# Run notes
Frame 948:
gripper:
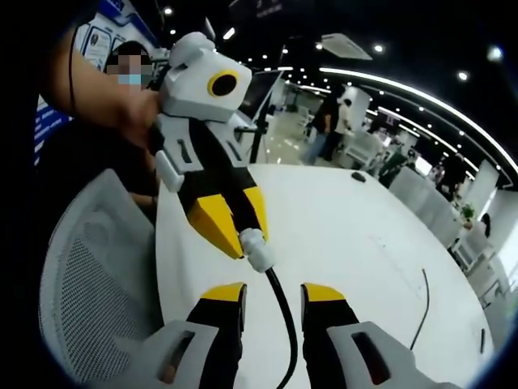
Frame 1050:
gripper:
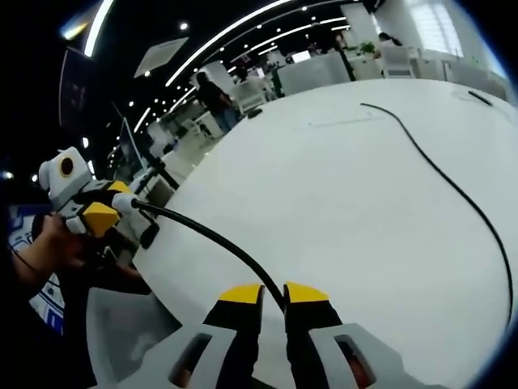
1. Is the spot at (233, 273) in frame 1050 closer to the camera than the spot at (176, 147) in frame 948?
No.
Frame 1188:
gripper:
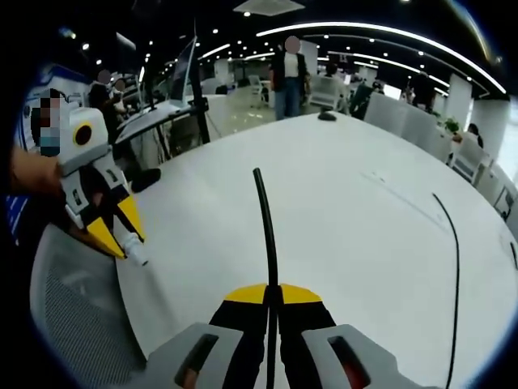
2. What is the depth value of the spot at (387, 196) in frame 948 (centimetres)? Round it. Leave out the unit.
82
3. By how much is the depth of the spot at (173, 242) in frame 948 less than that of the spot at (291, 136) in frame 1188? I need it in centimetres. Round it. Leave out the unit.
27
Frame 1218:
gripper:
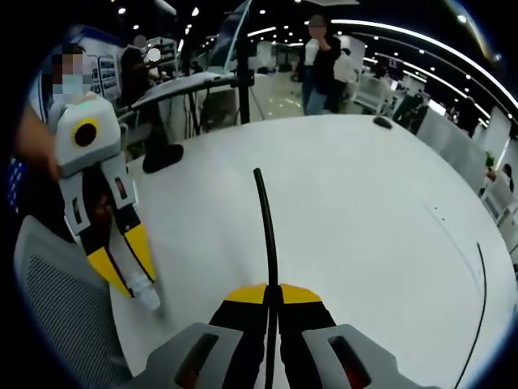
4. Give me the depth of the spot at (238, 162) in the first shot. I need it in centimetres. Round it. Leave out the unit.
14
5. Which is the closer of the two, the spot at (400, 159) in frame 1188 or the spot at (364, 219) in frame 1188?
spot at (364, 219) in frame 1188
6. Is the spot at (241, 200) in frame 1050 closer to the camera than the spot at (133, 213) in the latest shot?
No.
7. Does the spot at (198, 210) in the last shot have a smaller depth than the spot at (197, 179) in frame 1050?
Yes.
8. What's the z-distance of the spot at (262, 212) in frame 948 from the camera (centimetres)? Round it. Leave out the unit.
13
